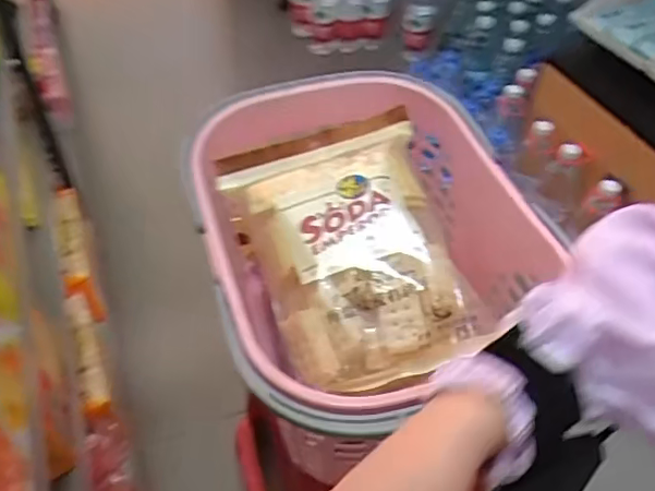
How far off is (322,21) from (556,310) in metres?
2.042

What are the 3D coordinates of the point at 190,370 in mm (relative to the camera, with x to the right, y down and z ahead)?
(-329, 300, 1489)

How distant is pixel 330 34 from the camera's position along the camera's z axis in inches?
88.93

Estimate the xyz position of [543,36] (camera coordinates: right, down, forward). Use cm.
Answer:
(66.4, -64.2, 186.7)

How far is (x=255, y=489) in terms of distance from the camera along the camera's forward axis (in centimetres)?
95.9

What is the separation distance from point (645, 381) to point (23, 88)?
3.408ft

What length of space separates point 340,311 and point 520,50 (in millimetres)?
1595

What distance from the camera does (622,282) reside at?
32.3 centimetres

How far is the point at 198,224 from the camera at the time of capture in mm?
572

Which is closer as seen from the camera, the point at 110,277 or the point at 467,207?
the point at 467,207

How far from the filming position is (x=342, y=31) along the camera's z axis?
228.8cm

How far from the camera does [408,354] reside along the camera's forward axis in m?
0.503

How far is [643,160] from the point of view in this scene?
4.425 ft

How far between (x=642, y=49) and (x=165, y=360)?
4.175 ft

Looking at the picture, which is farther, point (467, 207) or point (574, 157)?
point (574, 157)

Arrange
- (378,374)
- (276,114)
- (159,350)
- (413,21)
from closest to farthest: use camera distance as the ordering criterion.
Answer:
(378,374) → (276,114) → (159,350) → (413,21)

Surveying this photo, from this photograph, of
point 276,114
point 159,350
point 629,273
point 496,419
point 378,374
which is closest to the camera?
point 496,419

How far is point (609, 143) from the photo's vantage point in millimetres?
1358

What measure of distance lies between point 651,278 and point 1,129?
0.876 meters

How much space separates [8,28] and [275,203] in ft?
2.316

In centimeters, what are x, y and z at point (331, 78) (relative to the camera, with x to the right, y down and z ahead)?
(0.5, -19.2, 70.7)

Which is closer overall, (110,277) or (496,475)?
(496,475)

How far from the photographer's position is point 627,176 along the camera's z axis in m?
1.329
